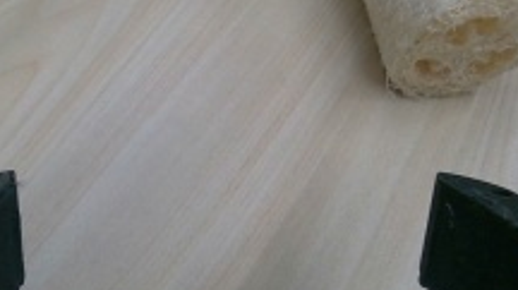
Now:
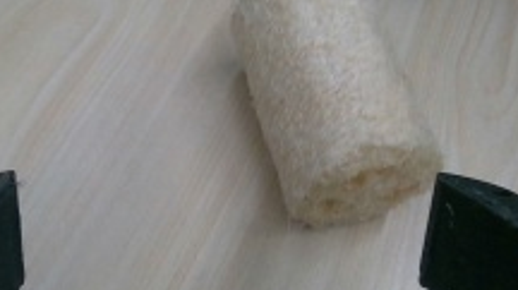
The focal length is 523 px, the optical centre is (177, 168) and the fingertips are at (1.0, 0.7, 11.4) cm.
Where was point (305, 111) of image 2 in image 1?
out of view
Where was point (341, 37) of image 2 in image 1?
out of view
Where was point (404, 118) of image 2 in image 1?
out of view
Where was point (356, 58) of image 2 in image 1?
out of view
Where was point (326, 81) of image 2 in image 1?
out of view
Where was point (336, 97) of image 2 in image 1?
out of view
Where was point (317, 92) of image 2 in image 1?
out of view
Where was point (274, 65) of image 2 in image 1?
out of view
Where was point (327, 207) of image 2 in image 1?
[423, 69]
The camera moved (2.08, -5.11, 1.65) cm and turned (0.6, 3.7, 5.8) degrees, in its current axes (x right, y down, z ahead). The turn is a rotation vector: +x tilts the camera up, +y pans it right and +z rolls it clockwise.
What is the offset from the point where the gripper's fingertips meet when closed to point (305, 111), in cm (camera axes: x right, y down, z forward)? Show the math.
In image 1: out of view, so can't triangulate
Depth by eye: about 15.1 cm
Right of the camera = (x - centre x) * depth / focal length = (305 - 177) * 15.1 / 523 = 3.7 cm
Down from the camera = (y - centre y) * depth / focal length = (111 - 168) * 15.1 / 523 = -1.6 cm
Offset = (right, down, depth) - fingertips = (3.7, -1.6, 15.1) - (1.0, 0.7, 11.4) = (2.7, -2.3, 3.7) cm
Between the fingers? no
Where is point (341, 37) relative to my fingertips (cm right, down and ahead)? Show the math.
In image 1: out of view, so can't triangulate
Depth by eye: about 15.5 cm
Right of the camera = (x - centre x) * depth / focal length = (341 - 177) * 15.5 / 523 = 4.9 cm
Down from the camera = (y - centre y) * depth / focal length = (37 - 168) * 15.5 / 523 = -3.9 cm
Offset = (right, down, depth) - fingertips = (4.9, -3.9, 15.5) - (1.0, 0.7, 11.4) = (3.9, -4.6, 4.1) cm
Between the fingers? no
